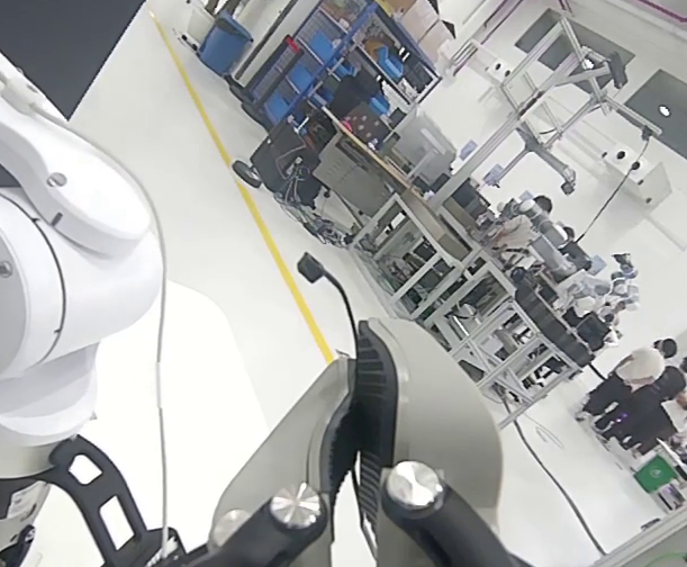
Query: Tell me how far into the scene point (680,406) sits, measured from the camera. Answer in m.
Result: 5.30 metres.
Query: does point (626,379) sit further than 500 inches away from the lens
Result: No.
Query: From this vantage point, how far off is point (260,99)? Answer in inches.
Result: 213 inches.
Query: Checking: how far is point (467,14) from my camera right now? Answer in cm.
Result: 703 centimetres.
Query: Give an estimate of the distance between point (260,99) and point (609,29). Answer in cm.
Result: 421 centimetres.
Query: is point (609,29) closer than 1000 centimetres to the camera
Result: Yes.
